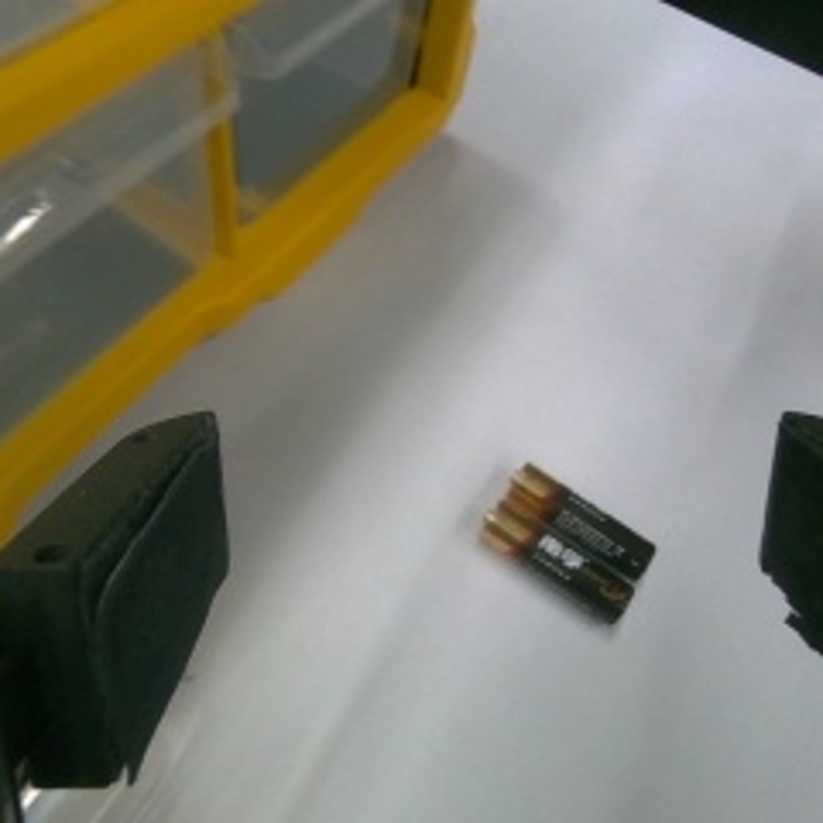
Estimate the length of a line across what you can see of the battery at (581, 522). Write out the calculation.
Physical span ≈ 4.9 cm
Edge pixels: (513, 477), (647, 566)
Span in the image = √((647 - 513)² + (566 - 477)²) = 161 px
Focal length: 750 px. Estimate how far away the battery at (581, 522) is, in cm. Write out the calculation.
Depth = focal length × physical span / span in the image = 750 × 4.9 / 161 = 22.8 cm
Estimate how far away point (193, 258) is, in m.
0.24
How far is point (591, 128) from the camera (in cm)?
35.3
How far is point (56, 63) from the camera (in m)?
0.15
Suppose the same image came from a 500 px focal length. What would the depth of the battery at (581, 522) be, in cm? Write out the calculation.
Depth = focal length × physical span / span in the image = 500 × 4.9 / 161 = 15.2 cm
